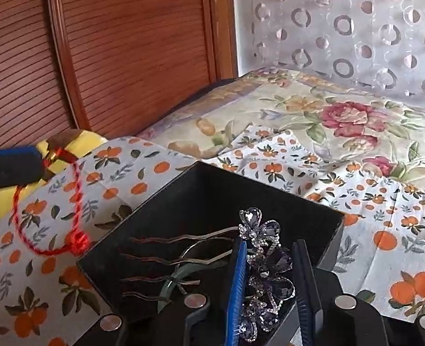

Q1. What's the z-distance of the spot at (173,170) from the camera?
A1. 32.7 centimetres

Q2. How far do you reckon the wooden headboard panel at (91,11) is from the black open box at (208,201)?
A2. 85.1 centimetres

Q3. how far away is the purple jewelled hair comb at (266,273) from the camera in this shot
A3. 11.5 centimetres

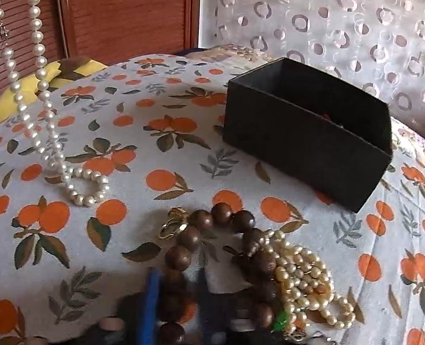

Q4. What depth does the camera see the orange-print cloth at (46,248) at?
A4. 12.5 centimetres

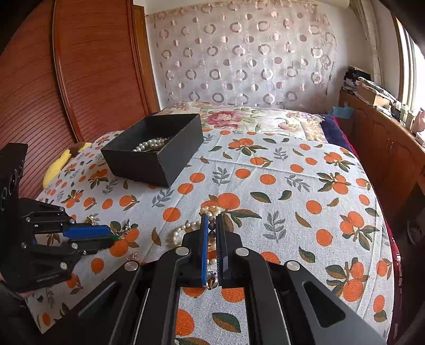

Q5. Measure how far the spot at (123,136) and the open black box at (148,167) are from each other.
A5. 11.5 centimetres

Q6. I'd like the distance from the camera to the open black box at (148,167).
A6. 19.9 centimetres

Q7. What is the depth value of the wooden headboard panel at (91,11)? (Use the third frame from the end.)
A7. 73.9 centimetres

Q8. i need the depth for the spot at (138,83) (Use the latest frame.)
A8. 109.0 centimetres

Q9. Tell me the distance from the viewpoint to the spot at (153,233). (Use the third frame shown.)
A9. 16.2 centimetres

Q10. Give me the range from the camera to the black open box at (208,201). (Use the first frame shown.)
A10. 23.6 centimetres

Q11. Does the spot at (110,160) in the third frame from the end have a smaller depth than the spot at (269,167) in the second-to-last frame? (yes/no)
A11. no

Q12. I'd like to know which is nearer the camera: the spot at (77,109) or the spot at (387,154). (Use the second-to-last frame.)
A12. the spot at (387,154)

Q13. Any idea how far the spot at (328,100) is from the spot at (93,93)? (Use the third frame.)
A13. 235.6 centimetres

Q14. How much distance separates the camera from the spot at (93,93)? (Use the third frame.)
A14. 73.0 centimetres

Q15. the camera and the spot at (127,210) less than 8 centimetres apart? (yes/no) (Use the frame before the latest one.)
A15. no

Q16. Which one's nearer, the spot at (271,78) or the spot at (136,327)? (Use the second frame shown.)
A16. the spot at (136,327)

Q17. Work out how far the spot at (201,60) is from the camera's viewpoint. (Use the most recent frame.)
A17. 166.2 centimetres

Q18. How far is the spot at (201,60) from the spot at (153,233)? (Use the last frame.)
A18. 215.8 centimetres

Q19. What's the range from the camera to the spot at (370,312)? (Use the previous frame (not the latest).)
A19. 11.4 centimetres

